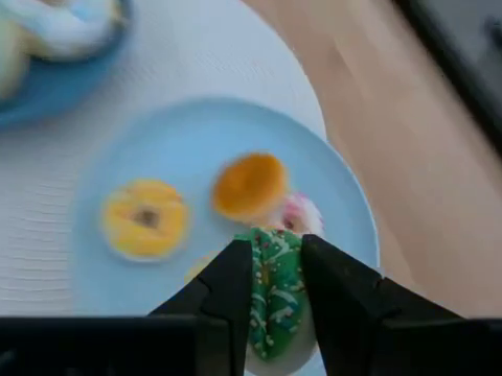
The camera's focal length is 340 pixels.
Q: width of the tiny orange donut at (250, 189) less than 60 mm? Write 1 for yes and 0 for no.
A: 1
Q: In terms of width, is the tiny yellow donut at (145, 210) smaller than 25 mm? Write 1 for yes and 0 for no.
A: 0
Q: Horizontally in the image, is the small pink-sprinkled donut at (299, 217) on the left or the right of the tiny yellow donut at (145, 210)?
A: right
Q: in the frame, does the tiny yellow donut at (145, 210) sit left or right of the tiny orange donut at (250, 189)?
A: left
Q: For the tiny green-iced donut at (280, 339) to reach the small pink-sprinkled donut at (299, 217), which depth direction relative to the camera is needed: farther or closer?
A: farther
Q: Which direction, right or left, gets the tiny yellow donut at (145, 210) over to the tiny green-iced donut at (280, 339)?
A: right
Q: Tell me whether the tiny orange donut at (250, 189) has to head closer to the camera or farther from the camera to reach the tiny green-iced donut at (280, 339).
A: closer
